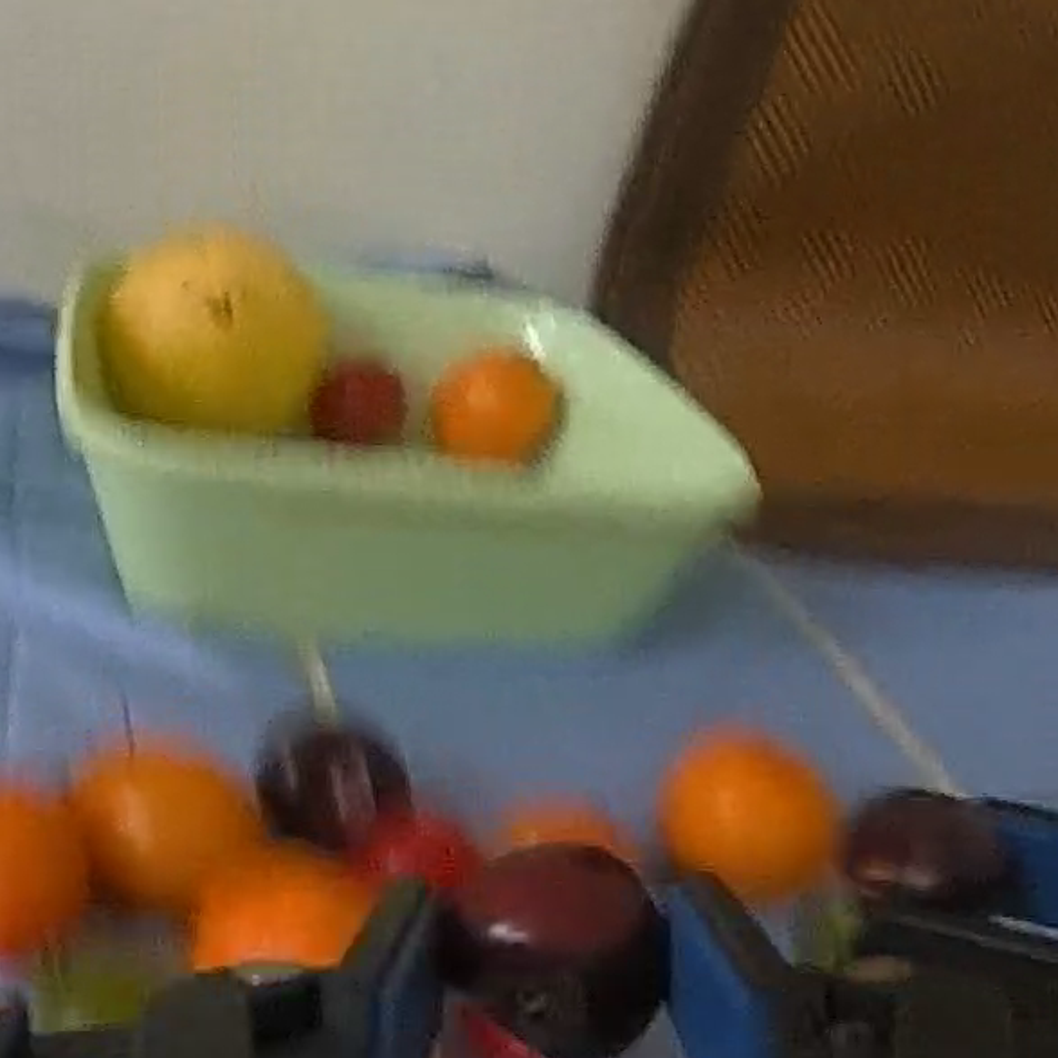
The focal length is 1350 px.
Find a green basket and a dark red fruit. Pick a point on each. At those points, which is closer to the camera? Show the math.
Green basket: at (294, 541), depth ≈ 29.1 cm
Dark red fruit: at (556, 948), depth ≈ 13.4 cm
Depths: 13.4 < 29.1
Closer: dark red fruit
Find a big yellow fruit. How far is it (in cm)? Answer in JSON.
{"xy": [215, 330], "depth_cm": 35.8}
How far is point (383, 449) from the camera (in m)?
0.420
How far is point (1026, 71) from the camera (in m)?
0.502
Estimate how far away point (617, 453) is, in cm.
39.9
